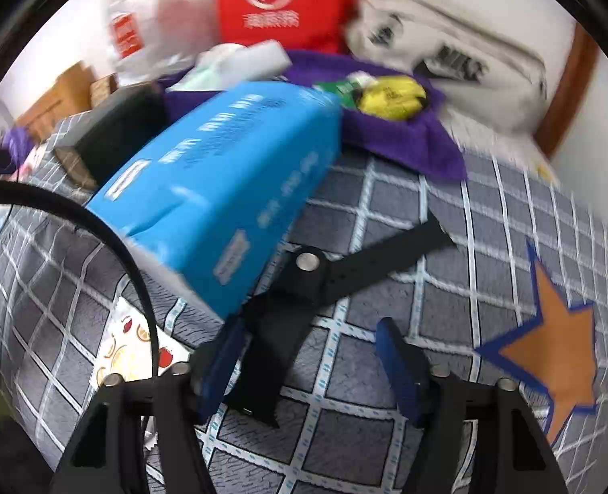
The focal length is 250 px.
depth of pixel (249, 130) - 4.3 inches
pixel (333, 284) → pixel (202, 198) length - 3.1 inches
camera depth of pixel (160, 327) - 4.4 inches
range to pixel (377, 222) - 6.1 inches
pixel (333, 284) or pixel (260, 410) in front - pixel (260, 410)
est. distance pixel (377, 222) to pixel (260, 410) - 5.0 inches
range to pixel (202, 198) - 3.4 inches
